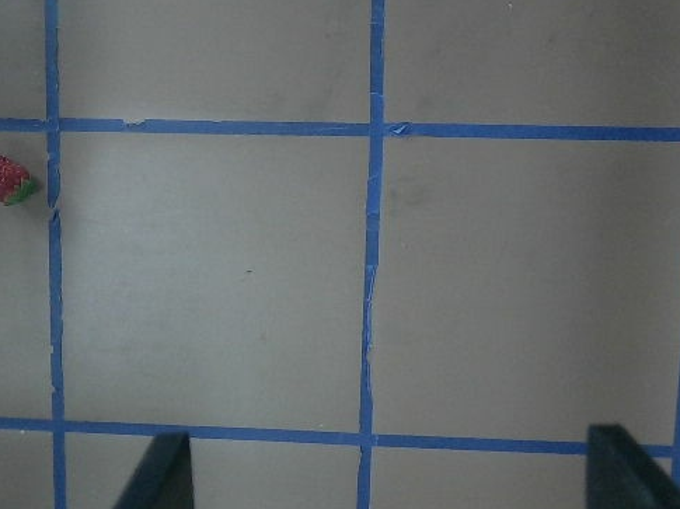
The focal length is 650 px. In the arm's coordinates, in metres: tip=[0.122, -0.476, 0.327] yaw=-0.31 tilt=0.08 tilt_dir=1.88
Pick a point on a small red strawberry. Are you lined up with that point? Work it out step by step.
Small red strawberry: at (11, 185)
Where the gripper would land: (378, 269)
Error right in the picture ≈ -0.264 m
Error up in the picture ≈ 0.068 m
Picture right, in the arm's axes = (cos(yaw), sin(yaw)) = (cos(-0.31), sin(-0.31)) = (0.952, -0.305)
Picture up, in the arm's axes = (-sin(yaw), cos(yaw)) = (0.305, 0.952)
Move = error right × picture right + error up × picture up = -0.264 × (0.952, -0.305) + 0.068 × (0.305, 0.952) = (-0.231, 0.145) m
Target = tip + move = (0.122, -0.476) + (-0.231, 0.145) = (-0.109, -0.331) m
Length of the move = √((-0.231)² + 0.145²) = 0.273 m
Lined up (within 0.02 m)? 0.273 ≥ 0.02, so no
